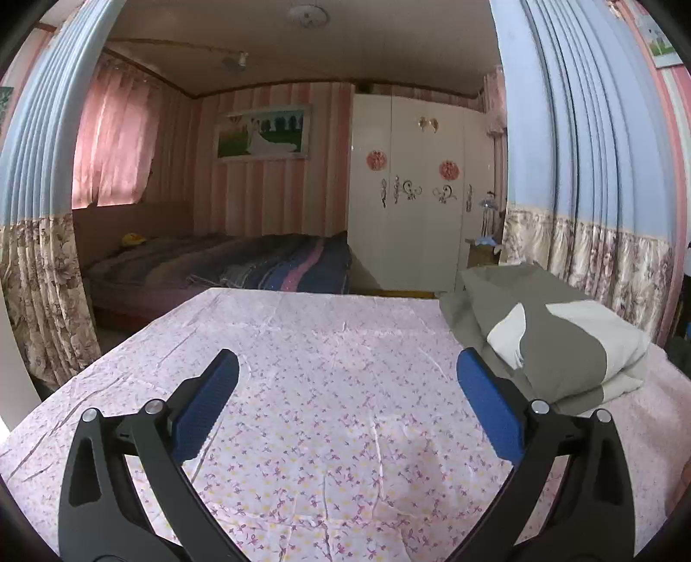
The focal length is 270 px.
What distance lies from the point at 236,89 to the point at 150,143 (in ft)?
4.691

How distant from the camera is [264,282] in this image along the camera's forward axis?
1.354 metres

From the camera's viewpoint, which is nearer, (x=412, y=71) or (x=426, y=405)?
(x=426, y=405)

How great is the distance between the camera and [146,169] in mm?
2140

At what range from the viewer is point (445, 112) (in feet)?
7.577

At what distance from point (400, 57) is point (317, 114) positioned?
126.6 centimetres

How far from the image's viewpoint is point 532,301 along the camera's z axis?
1.110 feet

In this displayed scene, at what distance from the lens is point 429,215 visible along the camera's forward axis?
256.6 cm

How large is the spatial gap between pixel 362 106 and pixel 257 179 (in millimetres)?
1571

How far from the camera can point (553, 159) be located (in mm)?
465

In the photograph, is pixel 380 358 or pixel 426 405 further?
pixel 380 358

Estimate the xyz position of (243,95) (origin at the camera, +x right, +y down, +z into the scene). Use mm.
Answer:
(-1358, -2434, 2778)

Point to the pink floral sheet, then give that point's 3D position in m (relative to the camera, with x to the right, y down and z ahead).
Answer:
(324, 410), at (-0.020, 0.132, 0.241)

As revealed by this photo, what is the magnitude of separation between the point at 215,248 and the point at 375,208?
5.132ft

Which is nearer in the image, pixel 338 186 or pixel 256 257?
pixel 256 257

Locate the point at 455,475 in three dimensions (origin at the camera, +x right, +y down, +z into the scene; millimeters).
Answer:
(87, 157, 154)

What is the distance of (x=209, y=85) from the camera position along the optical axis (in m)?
2.500

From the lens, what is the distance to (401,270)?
2715 millimetres
